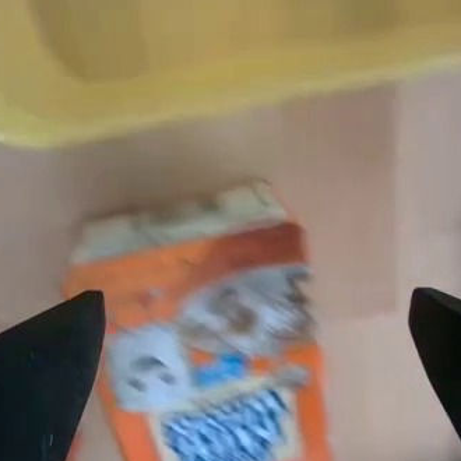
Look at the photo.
Q1. Per the end effector's camera, does it need to go up or down to point at the orange box at (200, 352)?
A1. That's a move down.

Q2. How far is the yellow bin at (200, 45) displaced vertically from the end effector's aim, in the end effector frame? A rough figure will do.
A2. Go 6 cm up.

Q3. How far in front of the end effector tip, along its axis, is the yellow bin at (200, 45)? A rough figure will do.
A3. Something like 7 cm.

Q4. I need to line up with the orange box at (200, 352). How far sideways? A rough figure will do.
A4. Roughly 2 cm left.

